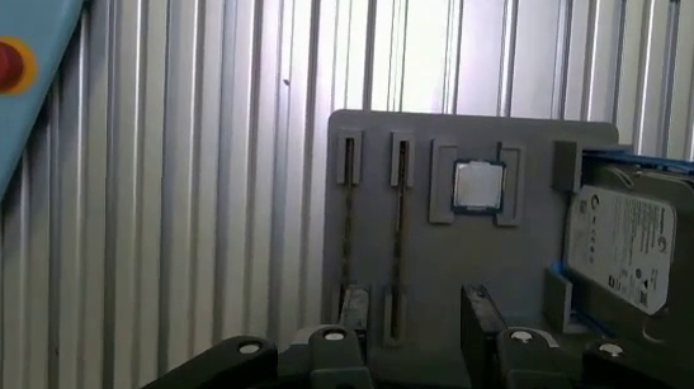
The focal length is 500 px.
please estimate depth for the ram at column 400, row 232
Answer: Approximately 35 cm.
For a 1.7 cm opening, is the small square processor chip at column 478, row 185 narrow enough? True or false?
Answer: False
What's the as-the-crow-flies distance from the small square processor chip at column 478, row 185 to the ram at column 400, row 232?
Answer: Around 6 cm.
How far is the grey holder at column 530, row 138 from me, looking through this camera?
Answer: 35 cm or so.
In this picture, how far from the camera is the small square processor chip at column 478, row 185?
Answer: I'd say 34 cm.
